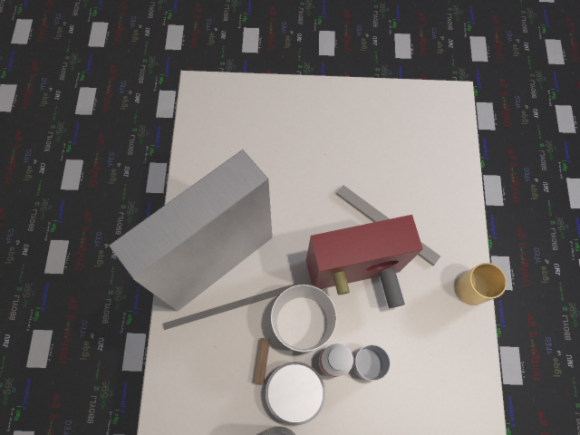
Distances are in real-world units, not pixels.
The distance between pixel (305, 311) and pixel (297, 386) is 0.12 metres.
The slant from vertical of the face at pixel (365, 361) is 90°.
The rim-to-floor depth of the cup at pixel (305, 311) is 0.06 metres.
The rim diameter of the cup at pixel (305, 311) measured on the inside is 0.09 metres.
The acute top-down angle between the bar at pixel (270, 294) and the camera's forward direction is 70°.
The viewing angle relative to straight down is 19°.
